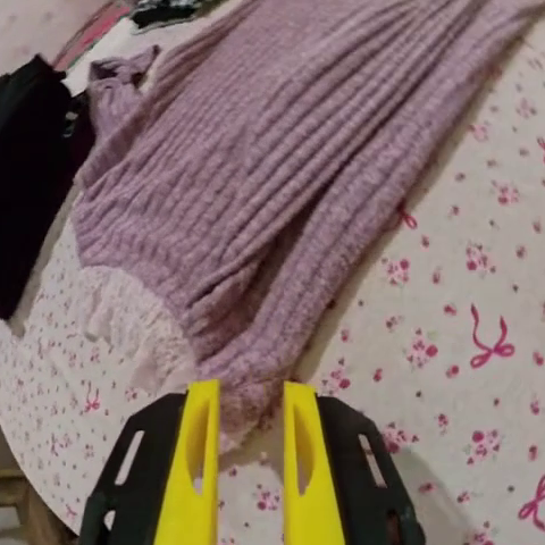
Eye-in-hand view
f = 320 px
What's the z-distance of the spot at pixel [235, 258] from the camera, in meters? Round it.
0.23 meters.

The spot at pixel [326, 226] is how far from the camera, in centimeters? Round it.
22 centimeters.

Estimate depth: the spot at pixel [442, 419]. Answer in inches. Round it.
6 inches.

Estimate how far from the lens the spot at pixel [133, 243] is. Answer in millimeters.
305 millimeters.

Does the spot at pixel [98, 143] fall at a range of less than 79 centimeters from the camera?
Yes.

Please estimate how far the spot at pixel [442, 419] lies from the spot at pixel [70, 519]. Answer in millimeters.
405 millimeters.

